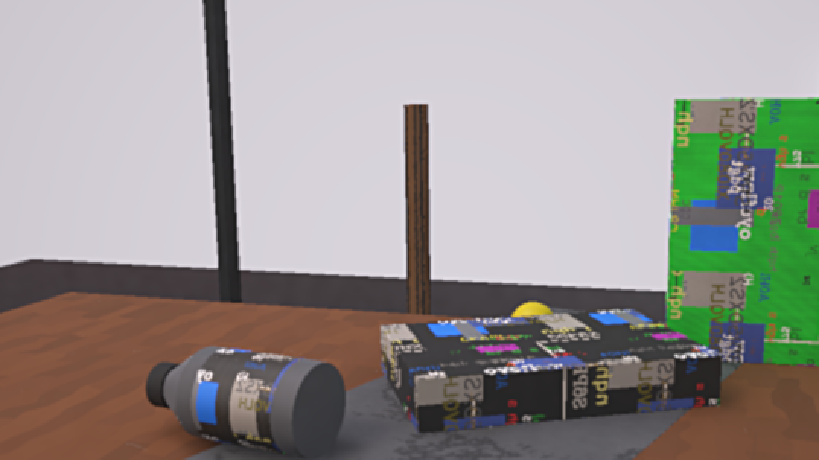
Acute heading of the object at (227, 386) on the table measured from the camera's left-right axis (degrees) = 28 degrees
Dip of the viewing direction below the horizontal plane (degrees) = 8 degrees
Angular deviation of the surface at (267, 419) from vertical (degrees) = 2 degrees
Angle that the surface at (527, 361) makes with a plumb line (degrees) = 89 degrees
